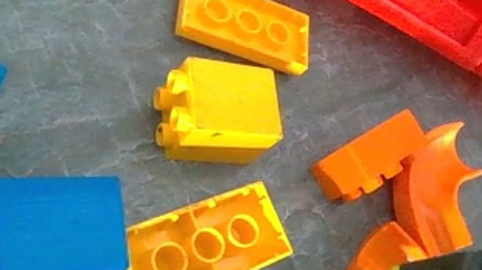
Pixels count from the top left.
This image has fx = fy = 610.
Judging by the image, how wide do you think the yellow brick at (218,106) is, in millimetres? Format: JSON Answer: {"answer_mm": 51}
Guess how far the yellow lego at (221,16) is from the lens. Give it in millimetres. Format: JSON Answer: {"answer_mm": 282}
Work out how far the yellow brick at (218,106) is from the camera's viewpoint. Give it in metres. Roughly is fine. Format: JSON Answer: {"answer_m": 0.24}
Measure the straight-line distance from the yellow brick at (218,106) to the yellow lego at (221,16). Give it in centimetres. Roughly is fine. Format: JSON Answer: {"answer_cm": 6}
